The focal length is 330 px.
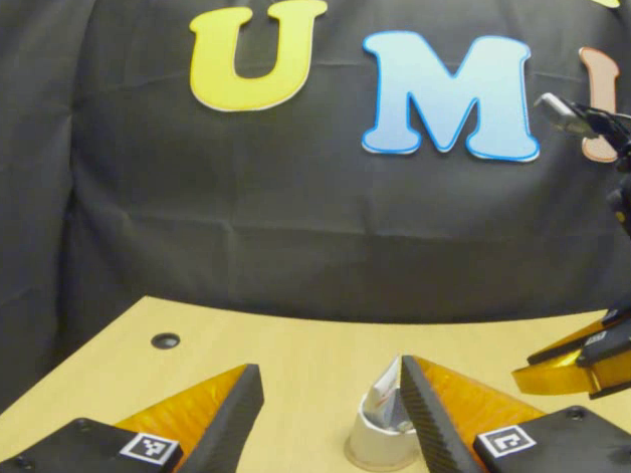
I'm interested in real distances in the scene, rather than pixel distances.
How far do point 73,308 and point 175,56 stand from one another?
0.959 meters

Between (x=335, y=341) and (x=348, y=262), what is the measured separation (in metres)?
0.203

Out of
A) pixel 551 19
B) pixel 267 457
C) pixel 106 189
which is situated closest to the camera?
pixel 267 457

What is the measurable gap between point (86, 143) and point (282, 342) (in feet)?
2.656

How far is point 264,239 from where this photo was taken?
72.6cm

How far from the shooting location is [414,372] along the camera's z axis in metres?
0.127

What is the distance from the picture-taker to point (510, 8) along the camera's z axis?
468 millimetres

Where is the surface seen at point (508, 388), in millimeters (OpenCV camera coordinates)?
(338, 312, 436)

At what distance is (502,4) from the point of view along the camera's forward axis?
1.538 ft

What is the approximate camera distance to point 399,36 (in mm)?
543

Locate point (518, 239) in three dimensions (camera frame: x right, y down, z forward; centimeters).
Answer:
(46.7, 1.3, 63.5)

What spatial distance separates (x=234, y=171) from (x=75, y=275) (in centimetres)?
72.3

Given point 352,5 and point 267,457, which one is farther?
point 352,5

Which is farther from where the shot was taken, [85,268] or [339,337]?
[85,268]

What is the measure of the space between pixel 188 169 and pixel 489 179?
67.9 centimetres

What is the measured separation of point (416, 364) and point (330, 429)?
0.357m

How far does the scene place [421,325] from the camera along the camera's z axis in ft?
2.220

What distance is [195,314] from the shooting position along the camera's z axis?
0.686 metres

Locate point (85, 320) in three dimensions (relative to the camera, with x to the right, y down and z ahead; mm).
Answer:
(-815, 348, 893)

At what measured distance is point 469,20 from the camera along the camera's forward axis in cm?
50.4

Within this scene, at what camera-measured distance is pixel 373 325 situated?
0.684 meters

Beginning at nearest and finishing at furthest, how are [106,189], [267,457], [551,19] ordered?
[267,457] → [551,19] → [106,189]

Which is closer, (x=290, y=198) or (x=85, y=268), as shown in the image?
(x=290, y=198)
